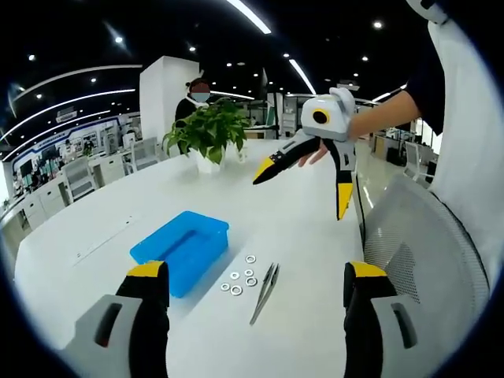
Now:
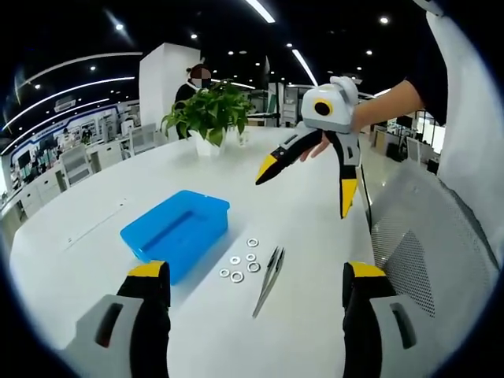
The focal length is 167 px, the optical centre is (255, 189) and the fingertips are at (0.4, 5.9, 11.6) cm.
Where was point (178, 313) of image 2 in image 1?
[184, 322]
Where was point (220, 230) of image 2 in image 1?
[220, 248]
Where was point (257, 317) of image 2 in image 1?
[254, 325]
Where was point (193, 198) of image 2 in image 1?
[195, 218]
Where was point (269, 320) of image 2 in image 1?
[267, 328]
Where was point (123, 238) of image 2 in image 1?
[133, 256]
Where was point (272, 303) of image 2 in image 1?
[268, 312]
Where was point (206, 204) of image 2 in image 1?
[208, 224]
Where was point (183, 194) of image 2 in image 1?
[186, 215]
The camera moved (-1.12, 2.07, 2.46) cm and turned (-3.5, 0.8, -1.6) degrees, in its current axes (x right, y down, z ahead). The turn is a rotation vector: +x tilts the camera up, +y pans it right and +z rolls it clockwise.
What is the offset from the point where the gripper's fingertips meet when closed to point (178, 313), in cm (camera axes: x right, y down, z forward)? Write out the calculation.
Same point in image 1: (184, 322)
Lens distortion: too large to triangulate
Depth by eye ≈ 14.6 cm
Right of the camera ≈ -9.5 cm
Down from the camera ≈ 15.2 cm
From the fingertips = (right, down, depth) − fingertips = (-9.5, 15.2, 14.6) − (0.4, 5.9, 11.6) = (-9.9, 9.3, 3.0) cm
Between the fingers? no
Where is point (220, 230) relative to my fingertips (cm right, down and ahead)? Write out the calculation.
Same point in image 1: (220, 248)
Lens distortion: small
With the camera's turn undone = (220, 248) rotated by (3.5, -0.8, 1.6) degrees = (217, 236)
Shift in y = 236 − 230 = 6 px, too small to triangulate
Depth by eye ≈ 27.5 cm
Right of the camera ≈ -6.0 cm
Down from the camera ≈ 7.0 cm
From the fingertips = (right, down, depth) − fingertips = (-6.0, 7.0, 27.5) − (0.4, 5.9, 11.6) = (-6.4, 1.1, 15.9) cm
Between the fingers? no
